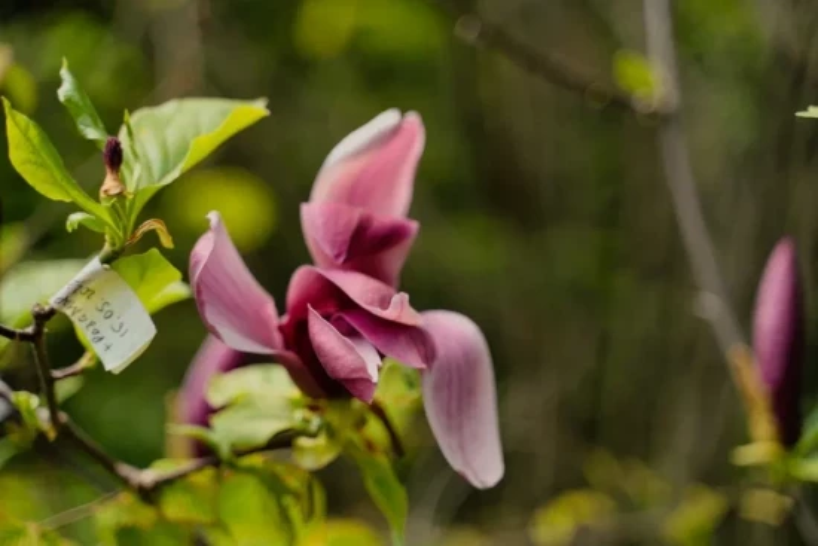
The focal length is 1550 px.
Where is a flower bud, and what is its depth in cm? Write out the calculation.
Pixel: (781, 338)
Edges: (778, 243), (786, 445)
Size in pixels = sqrt((786 - 778)**2 + (445 - 243)**2) = 202 px
Physical size ~ 9.2 cm
Distance from the camera = focal length * physical size / size in pixels = 1550 * 9.2 / 202 = 70.6 cm
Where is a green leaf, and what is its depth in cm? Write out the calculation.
Pixel: (179, 139)
Edges: (122, 170), (265, 100)
Size in pixels = sqrt((265 - 122)**2 + (170 - 100)**2) = 159 px
Physical size ~ 6.2 cm
Distance from the camera = focal length * physical size / size in pixels = 1550 * 6.2 / 159 = 60.4 cm
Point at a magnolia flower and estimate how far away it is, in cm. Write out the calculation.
Pixel: (359, 301)
Edges: (302, 209), (496, 482)
Size in pixels = sqrt((496 - 302)**2 + (482 - 209)**2) = 335 px
Physical size ~ 13.2 cm
Distance from the camera = focal length * physical size / size in pixels = 1550 * 13.2 / 335 = 61.1 cm
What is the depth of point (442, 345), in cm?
61.0
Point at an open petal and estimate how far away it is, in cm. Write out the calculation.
Pixel: (463, 399)
Edges: (446, 311), (479, 487)
Size in pixels = sqrt((479 - 446)**2 + (487 - 311)**2) = 179 px
Physical size ~ 7.0 cm
Distance from the camera = focal length * physical size / size in pixels = 1550 * 7.0 / 179 = 60.6 cm
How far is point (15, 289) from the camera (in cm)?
72.4
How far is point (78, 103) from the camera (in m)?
0.55
